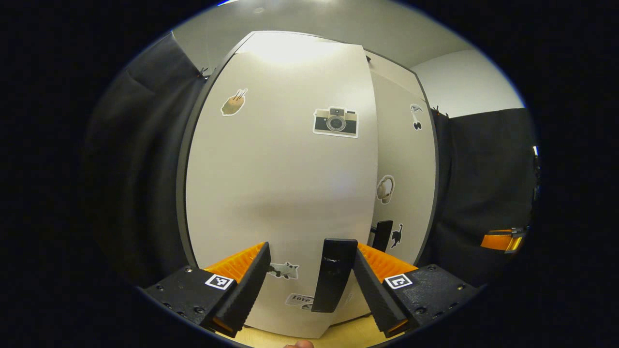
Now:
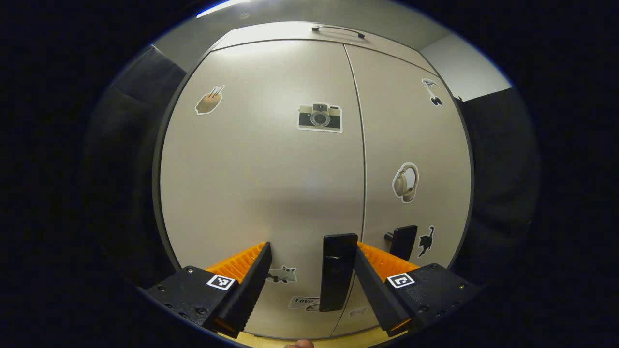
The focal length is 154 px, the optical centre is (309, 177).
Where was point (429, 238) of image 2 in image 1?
[399, 233]
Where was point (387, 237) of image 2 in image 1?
[372, 229]
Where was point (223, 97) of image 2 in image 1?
[246, 100]
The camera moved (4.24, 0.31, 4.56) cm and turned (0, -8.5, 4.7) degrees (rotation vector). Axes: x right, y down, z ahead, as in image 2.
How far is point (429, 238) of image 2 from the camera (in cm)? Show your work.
Same point in image 1: (399, 233)
Lens distortion: too large to triangulate
Depth by eye ≈ 17.8 cm
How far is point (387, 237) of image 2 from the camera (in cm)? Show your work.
Same point in image 1: (372, 229)
Lens distortion: too large to triangulate
Depth by eye ≈ 16.4 cm
